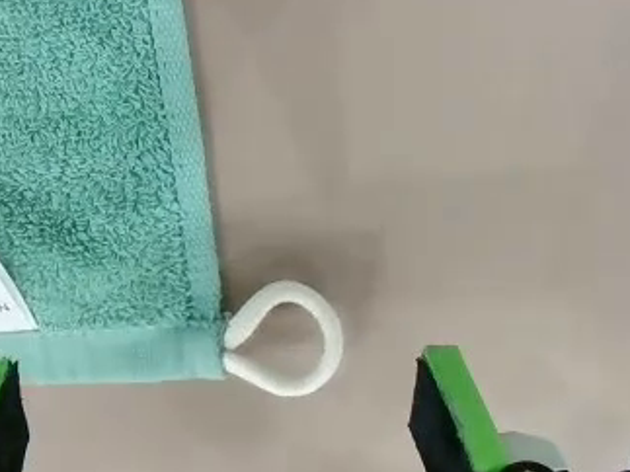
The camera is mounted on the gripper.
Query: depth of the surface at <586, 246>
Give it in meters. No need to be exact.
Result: 0.18 metres
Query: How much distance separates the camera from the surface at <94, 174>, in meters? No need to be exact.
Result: 0.16 metres
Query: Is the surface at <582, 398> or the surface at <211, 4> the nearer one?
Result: the surface at <211, 4>
